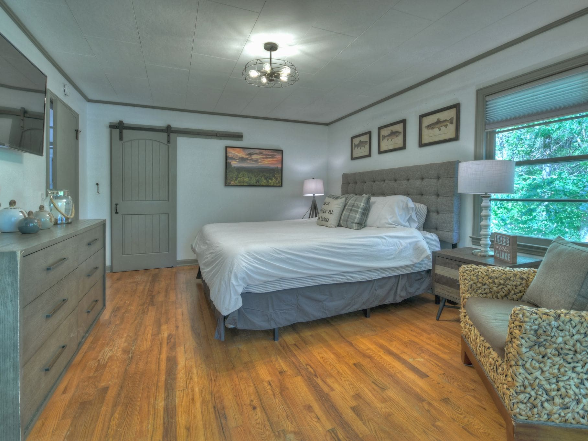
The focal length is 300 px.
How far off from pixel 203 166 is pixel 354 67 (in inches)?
111

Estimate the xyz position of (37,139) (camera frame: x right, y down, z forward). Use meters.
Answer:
(-1.95, -0.61, 2.35)

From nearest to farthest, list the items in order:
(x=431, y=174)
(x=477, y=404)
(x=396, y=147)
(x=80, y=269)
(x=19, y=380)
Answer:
(x=19, y=380) < (x=477, y=404) < (x=80, y=269) < (x=431, y=174) < (x=396, y=147)

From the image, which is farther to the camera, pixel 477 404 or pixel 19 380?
pixel 477 404

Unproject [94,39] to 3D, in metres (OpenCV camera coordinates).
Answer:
(-1.67, -1.52, 2.58)

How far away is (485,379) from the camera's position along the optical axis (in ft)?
5.02

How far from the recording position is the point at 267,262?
7.15 feet

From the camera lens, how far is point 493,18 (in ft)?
7.27

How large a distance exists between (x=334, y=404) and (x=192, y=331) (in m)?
1.35

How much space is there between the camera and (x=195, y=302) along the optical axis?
313cm

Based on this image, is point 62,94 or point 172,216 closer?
point 62,94

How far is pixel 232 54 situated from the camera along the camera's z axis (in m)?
2.82

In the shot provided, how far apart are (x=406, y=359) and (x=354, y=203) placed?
177cm

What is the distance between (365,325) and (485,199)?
1.47 metres

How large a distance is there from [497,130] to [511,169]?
664 millimetres

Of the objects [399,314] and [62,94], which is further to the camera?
[62,94]

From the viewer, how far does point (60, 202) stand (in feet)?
7.42

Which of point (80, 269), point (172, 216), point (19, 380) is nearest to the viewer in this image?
point (19, 380)

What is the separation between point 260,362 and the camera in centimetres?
201

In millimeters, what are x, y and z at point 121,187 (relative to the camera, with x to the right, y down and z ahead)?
(-2495, -483, 4431)

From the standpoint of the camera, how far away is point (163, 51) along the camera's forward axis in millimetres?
2765

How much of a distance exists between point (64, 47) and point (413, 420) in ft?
12.6

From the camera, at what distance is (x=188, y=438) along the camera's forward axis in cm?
136
